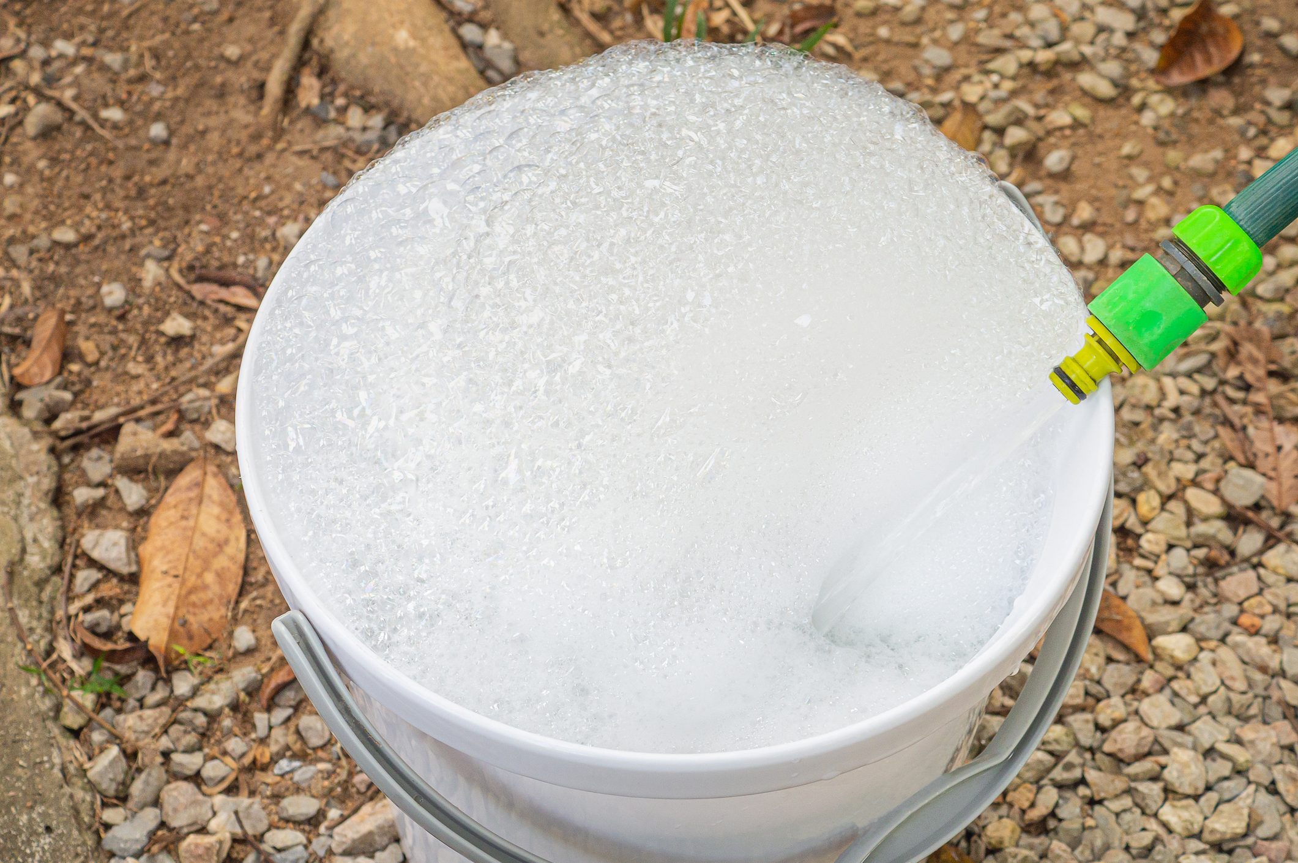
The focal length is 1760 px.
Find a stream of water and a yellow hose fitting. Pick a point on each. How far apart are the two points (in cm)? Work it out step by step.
Stream of water: pixel (931, 504), depth ≈ 57.6 cm
Yellow hose fitting: pixel (1092, 363), depth ≈ 53.7 cm
Offset in the image plane ≈ 6.2 cm
Depth offset = 57.6 − 53.7 = 3.9 cm
Distance = √(offset in the image plane² + depth offset²) = √(6.2² + 3.9²) = 7.3 cm
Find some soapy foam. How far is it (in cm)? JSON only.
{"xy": [656, 398], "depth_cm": 57.2}
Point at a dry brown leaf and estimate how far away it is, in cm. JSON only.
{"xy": [191, 562], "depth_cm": 82.2}
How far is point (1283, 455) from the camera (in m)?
0.865
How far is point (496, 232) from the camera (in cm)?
59.0
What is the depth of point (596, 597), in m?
0.543
